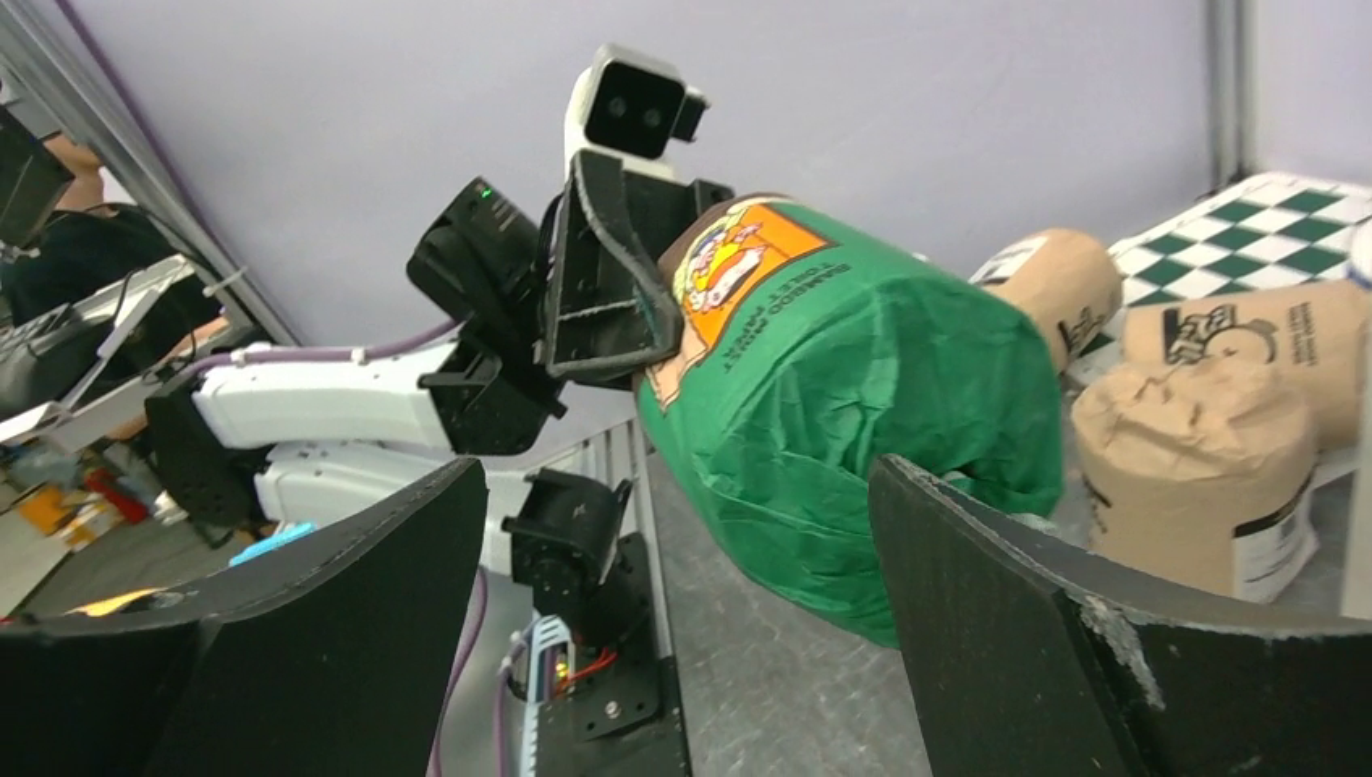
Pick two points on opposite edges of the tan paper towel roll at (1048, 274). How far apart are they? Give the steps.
True size ≈ 9.9 cm
Endpoints: (1017, 243), (1101, 328)
Apparent size = √((1101 − 1017)² + (328 − 243)²) = 120 px
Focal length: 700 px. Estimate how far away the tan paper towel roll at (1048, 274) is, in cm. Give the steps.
Depth = focal length × true size / apparent size = 700 × 9.9 / 120 = 57.8 cm
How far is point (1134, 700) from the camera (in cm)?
6.3
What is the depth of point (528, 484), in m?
0.53
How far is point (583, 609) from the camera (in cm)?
52.8
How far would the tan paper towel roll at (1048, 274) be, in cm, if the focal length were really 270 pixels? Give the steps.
Depth = focal length × true size / apparent size = 270 × 9.9 / 120 = 22.3 cm
